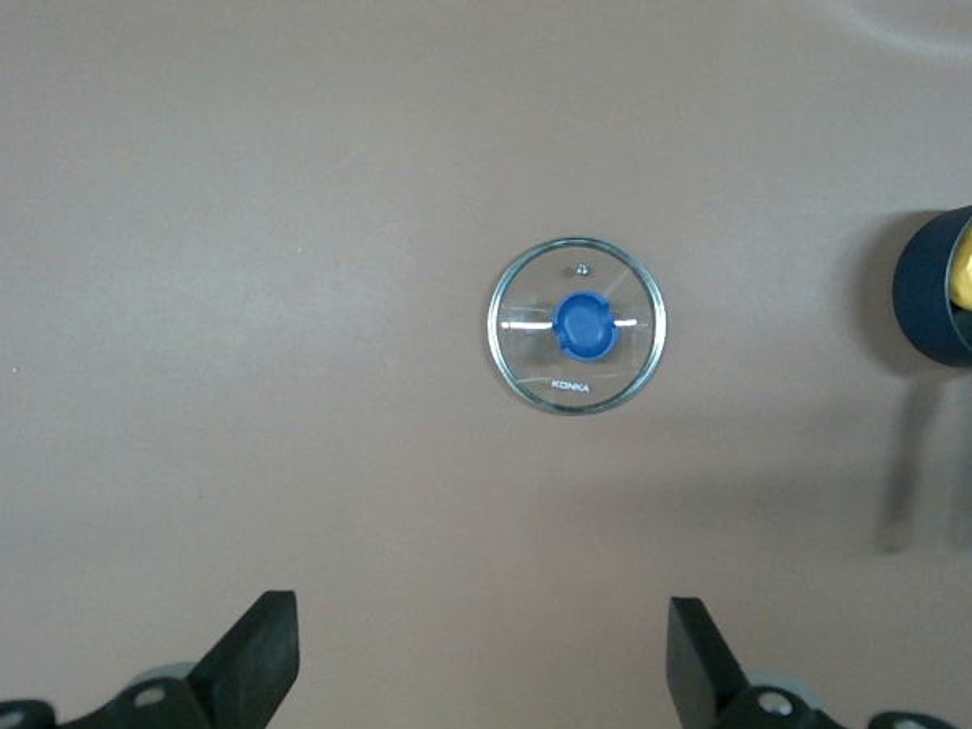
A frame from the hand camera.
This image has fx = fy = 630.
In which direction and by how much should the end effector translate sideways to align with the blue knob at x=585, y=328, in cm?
6.5 cm to the right.
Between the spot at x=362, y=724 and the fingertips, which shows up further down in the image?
The spot at x=362, y=724.
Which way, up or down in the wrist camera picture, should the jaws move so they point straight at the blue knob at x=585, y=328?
Up.
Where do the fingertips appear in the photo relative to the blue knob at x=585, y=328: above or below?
Below.
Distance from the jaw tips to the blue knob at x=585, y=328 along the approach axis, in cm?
41.0 cm.
